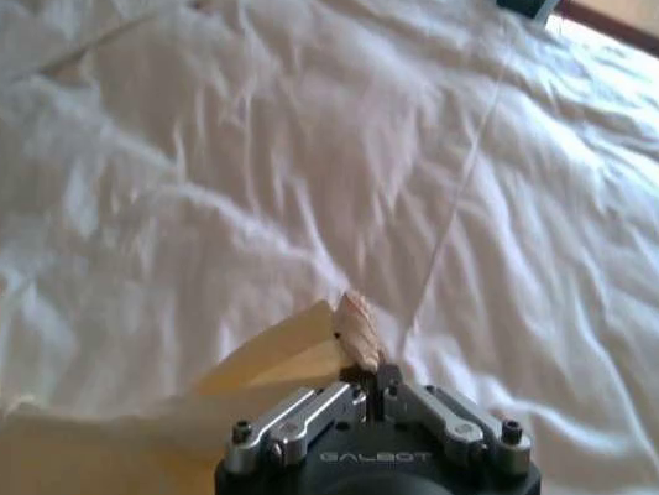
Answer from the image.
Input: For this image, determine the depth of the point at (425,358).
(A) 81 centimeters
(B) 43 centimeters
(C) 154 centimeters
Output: B
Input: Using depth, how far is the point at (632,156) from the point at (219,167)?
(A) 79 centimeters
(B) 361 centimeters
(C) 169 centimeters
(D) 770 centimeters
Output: A
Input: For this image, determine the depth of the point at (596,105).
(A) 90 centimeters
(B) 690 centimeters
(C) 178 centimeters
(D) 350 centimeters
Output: A
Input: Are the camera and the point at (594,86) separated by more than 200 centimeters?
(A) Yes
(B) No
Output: B
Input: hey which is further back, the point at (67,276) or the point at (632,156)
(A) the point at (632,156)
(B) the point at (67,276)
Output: A
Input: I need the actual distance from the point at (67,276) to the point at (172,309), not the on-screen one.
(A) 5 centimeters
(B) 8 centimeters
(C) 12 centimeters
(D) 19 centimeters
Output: C
